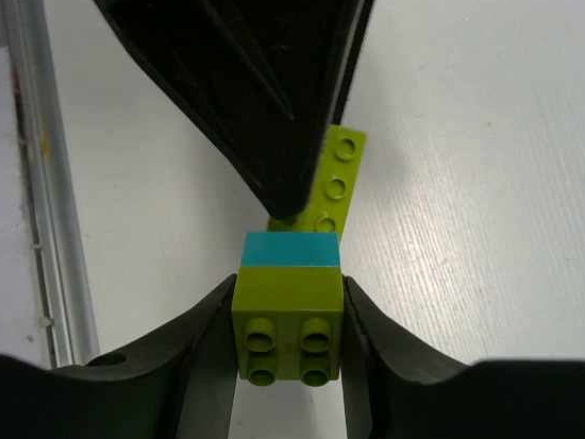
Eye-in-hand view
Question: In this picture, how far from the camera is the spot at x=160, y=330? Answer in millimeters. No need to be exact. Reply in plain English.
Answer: 96 millimeters from the camera.

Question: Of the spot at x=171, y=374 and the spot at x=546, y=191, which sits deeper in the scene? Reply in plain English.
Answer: The spot at x=546, y=191 is the more distant one.

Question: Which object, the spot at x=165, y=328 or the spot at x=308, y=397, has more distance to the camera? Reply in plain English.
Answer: Looks like the spot at x=308, y=397.

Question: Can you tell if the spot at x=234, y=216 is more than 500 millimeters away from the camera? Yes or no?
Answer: No.

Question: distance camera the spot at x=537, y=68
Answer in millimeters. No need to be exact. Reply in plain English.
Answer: It's roughly 322 millimeters from the lens.

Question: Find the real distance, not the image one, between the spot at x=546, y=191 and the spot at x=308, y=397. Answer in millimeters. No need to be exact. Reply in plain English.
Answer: I'd say 236 millimeters.

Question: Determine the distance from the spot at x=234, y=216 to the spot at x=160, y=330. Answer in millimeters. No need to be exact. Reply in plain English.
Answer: Somewhere around 242 millimeters.

